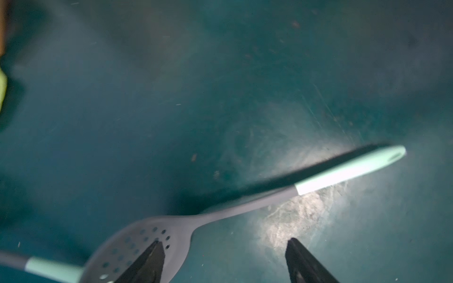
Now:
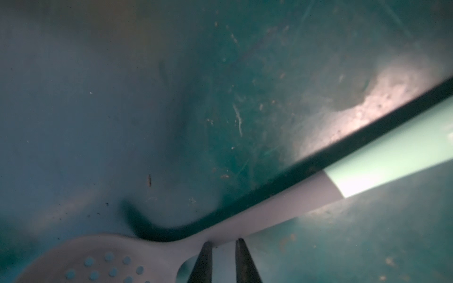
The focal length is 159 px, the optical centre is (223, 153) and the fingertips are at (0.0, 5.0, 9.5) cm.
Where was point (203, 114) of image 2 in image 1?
[235, 128]
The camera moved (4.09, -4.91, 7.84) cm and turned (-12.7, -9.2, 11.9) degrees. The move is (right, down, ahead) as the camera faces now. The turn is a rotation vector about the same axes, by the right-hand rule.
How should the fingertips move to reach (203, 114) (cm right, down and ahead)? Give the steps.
Same point in image 1: (235, 128)
Lens distortion: small
Corrected for the turn = (235, 128) rotated by (12.7, 9.2, -11.9) degrees = (253, 84)
Parallax in x = 253 - 203 = 50 px
Pixels from centre = 253 - 223 = 30 px
Depth = (focal length × move right - pixels from centre × move ahead) / parallax = (159 × 4.09 - 30 × 7.84) / 50 = (650.31 - 235.2) / 50 = 415.11 / 50 = 8.3 cm
Right of the camera = (x - centre x) × depth / focal length = (203 - 223) × 8.3 / 159 = -1.0 cm
Down from the camera = (y - centre y) × depth / focal length = (114 - 153) × 8.3 / 159 = -2.0 cm
Offset = (right, down, depth) - fingertips = (-1.0, -2.0, 8.3) - (0.0, 5.0, 9.5) = (-1.0, -7.0, -1.2) cm
Between the fingers? no
